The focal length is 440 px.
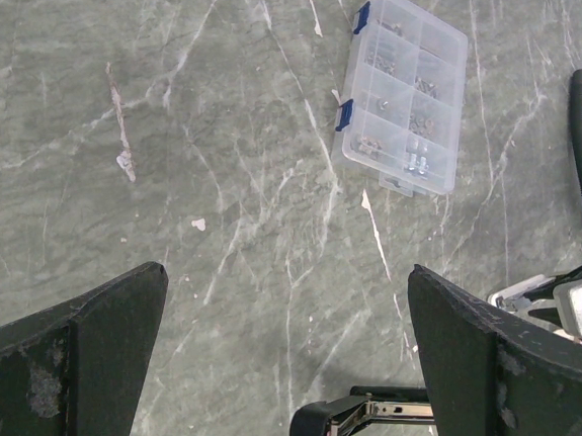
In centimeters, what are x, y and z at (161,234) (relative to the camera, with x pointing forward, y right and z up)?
(37.2, -10.9, -1.4)

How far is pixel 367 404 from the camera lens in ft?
1.290

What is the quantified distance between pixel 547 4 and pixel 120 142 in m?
0.679

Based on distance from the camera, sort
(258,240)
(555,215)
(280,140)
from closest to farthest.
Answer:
1. (258,240)
2. (280,140)
3. (555,215)

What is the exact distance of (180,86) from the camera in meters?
0.401

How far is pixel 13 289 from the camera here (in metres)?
0.322

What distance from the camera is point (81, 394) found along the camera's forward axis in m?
0.094

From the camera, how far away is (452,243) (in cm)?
50.4

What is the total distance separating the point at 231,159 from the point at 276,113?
7.0 centimetres

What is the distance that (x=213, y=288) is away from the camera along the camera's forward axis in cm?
38.1

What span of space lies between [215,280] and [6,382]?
0.314 metres

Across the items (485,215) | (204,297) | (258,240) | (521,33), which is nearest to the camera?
(204,297)

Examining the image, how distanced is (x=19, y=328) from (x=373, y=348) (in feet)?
1.280

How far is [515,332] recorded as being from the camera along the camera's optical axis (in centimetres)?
8.6

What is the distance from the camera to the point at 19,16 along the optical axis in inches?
13.96

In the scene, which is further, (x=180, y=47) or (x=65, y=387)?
(x=180, y=47)

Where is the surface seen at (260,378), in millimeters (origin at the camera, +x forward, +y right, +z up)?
(385, -26, -142)

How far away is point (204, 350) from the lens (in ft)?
1.214

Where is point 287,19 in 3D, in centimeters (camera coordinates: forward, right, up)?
(46.1, -0.3, 20.9)

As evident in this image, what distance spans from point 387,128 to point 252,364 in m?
0.259

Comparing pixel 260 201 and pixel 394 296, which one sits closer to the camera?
pixel 260 201

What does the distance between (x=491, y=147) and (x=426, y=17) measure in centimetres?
18.7

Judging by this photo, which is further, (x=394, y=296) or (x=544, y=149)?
(x=544, y=149)
